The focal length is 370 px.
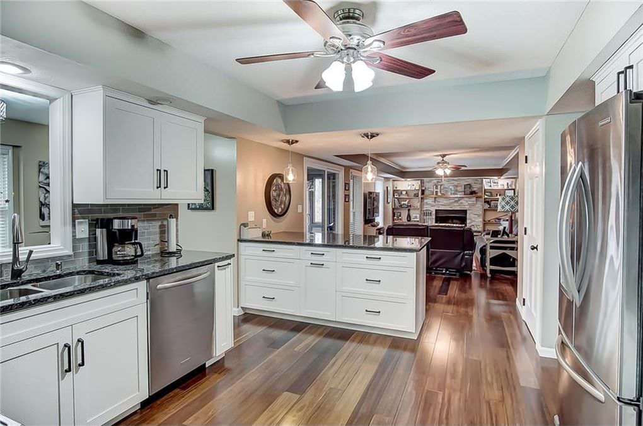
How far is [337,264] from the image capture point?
12.2 feet

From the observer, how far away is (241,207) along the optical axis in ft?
14.0

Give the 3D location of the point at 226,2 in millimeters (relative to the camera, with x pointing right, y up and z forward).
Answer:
(-512, 1135, 1981)

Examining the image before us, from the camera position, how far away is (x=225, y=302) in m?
3.01

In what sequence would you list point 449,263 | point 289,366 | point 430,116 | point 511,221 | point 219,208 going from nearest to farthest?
point 289,366 → point 430,116 → point 219,208 → point 449,263 → point 511,221

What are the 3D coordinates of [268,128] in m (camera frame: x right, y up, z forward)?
(-0.55, 0.87, 3.79)

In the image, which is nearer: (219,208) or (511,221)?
(219,208)

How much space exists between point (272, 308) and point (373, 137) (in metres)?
2.25

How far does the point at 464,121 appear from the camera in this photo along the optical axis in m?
3.36

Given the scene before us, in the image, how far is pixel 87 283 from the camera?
2.10 metres

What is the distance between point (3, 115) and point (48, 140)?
294mm

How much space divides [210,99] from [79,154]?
3.33 ft

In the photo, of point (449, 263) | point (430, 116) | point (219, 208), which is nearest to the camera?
point (430, 116)

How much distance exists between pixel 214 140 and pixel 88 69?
7.25 feet

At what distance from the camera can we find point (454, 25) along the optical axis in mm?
1621

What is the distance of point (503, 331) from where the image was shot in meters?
3.70

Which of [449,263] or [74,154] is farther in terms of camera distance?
[449,263]

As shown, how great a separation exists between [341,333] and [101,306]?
2.26 m

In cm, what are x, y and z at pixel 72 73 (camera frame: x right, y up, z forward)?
(-144, 81, 212)

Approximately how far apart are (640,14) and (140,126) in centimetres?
280

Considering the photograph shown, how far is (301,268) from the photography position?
3902mm

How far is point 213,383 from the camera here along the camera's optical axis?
8.65 ft

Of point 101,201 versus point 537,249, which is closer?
point 101,201
